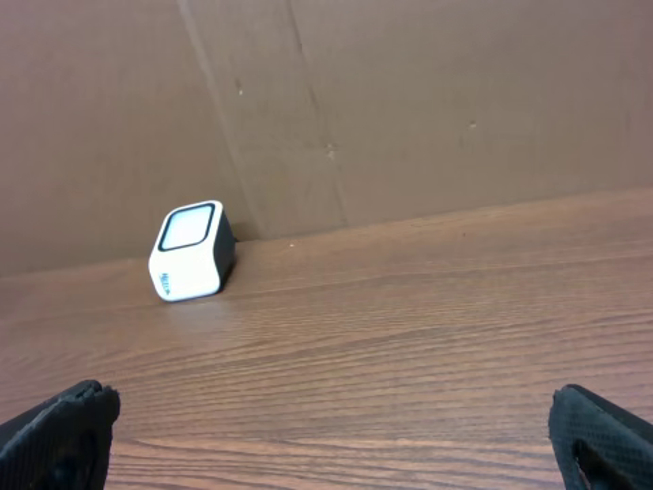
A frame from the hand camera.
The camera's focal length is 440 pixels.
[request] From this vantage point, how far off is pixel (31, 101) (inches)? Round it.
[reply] 28 inches
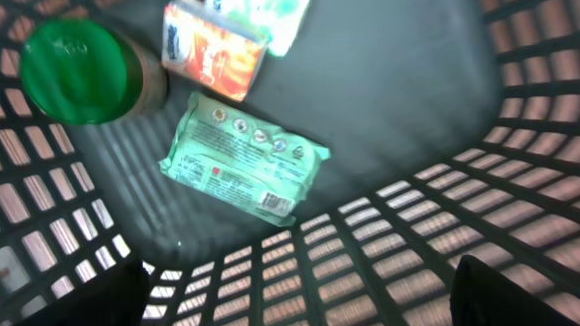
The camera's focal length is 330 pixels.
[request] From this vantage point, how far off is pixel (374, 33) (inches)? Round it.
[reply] 11 inches
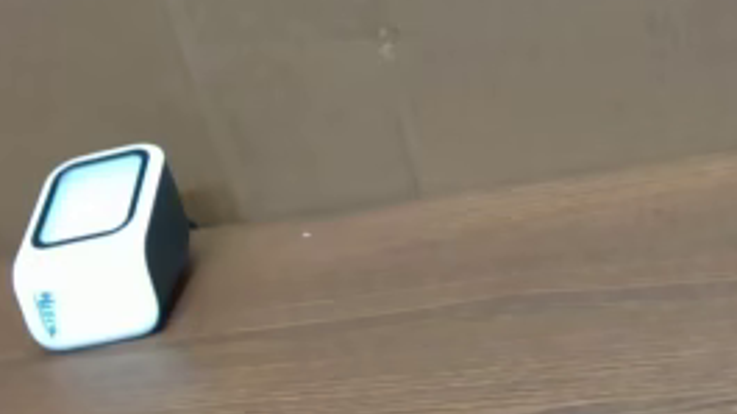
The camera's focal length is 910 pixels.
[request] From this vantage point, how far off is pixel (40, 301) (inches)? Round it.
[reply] 22 inches
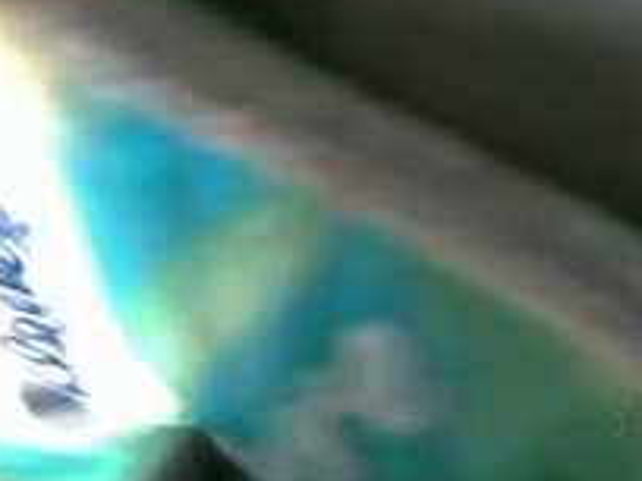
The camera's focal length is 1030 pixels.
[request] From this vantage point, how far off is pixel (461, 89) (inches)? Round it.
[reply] 4 inches
